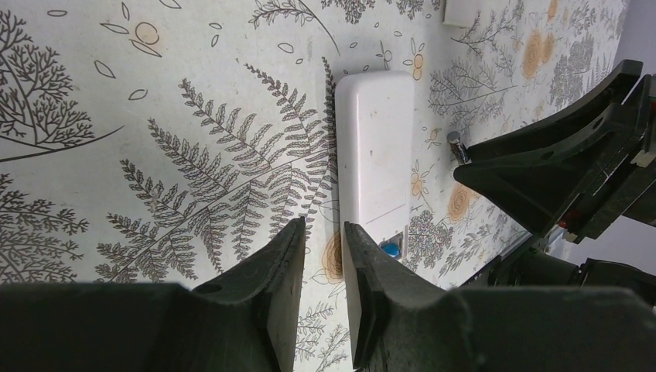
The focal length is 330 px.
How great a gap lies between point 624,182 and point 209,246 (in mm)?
227

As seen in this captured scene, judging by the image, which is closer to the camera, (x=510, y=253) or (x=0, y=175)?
(x=0, y=175)

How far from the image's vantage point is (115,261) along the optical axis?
128 mm

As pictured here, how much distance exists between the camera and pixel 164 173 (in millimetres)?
132

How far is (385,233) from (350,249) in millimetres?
108

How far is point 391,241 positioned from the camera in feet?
0.756

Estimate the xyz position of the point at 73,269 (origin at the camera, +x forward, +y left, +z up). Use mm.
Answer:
(119, 93, -29)

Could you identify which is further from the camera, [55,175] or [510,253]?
[510,253]

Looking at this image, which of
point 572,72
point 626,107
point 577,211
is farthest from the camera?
point 572,72

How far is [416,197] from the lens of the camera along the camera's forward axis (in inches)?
10.21

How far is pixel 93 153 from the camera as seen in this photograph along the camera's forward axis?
115mm

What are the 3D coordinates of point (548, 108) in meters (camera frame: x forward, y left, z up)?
(0.407, -0.270, 0.099)

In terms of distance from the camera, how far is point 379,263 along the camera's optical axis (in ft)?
0.309

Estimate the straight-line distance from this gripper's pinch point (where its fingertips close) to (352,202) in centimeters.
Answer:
4.3

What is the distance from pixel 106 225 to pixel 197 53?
0.074m

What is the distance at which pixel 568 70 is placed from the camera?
16.67 inches

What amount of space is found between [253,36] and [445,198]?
21.4 cm

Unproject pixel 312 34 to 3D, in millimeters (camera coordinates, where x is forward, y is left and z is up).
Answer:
(161, 8, 75)

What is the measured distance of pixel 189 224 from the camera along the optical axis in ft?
0.474

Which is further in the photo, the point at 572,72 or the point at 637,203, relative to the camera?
the point at 572,72

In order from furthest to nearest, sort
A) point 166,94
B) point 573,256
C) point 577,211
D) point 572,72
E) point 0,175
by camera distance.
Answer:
point 573,256 → point 572,72 → point 577,211 → point 166,94 → point 0,175

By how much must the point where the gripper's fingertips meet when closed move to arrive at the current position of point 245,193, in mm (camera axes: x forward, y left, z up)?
(9, 38, 17)

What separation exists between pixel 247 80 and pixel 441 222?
0.217 metres

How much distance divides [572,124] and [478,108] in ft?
0.259

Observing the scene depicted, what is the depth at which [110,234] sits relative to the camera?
0.408ft

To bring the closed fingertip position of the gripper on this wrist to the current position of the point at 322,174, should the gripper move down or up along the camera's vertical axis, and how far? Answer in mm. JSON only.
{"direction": "up", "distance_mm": 27}

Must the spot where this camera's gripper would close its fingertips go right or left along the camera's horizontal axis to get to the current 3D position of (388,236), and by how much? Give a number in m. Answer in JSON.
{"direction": "right", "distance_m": 0.041}
